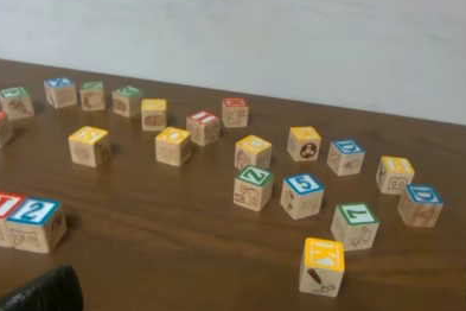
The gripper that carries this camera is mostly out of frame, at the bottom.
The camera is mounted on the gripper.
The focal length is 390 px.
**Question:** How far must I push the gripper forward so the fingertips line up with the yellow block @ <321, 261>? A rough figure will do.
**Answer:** Roughly 6 in ahead of the tips.

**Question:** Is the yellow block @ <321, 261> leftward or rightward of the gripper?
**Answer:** From what I can see, right.

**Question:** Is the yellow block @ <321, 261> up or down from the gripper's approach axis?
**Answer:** Go down.

